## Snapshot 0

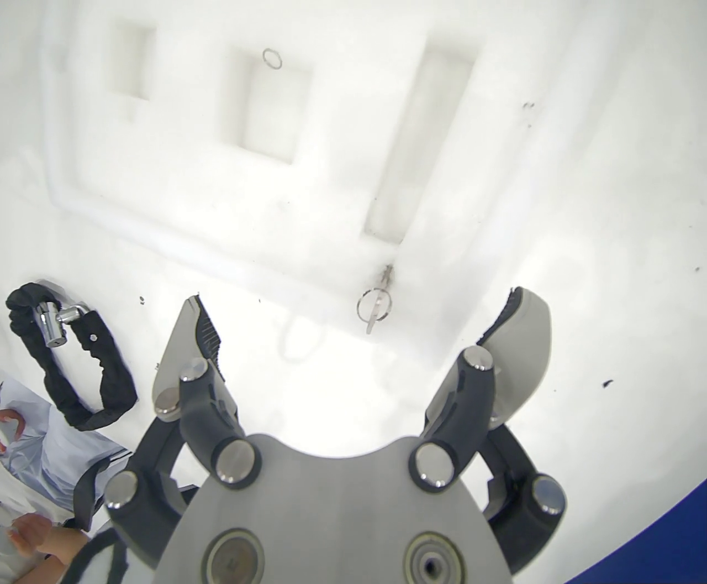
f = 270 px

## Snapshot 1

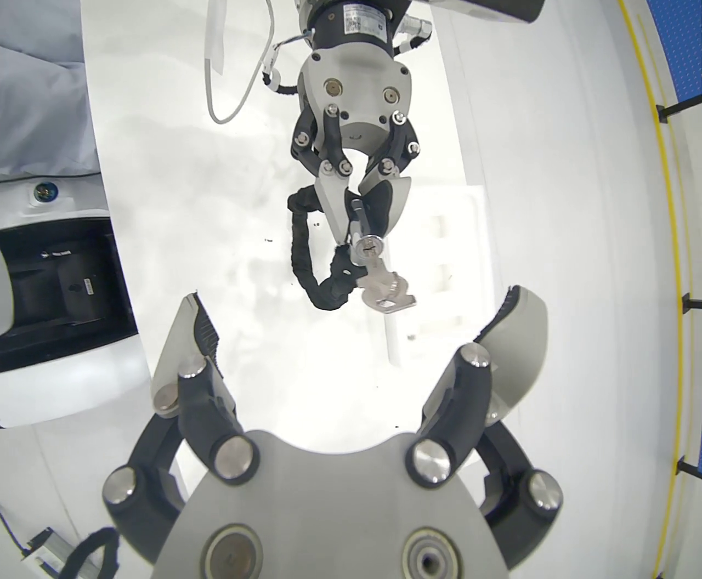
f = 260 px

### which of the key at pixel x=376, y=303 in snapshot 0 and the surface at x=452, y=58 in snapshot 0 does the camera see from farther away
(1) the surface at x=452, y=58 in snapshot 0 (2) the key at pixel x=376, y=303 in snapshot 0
2

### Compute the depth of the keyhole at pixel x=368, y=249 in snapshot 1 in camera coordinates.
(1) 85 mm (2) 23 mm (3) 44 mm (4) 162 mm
4

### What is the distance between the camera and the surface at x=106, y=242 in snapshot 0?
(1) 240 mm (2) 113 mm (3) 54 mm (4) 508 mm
1

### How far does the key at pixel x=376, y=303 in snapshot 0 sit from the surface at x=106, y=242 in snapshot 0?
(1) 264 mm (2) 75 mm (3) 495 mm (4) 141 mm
1

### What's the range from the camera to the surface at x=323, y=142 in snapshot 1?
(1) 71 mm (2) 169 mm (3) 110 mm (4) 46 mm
2

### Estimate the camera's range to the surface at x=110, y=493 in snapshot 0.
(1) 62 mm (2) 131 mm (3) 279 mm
1

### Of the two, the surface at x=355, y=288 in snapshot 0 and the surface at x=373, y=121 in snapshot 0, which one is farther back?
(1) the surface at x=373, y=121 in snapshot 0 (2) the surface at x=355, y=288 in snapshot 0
2

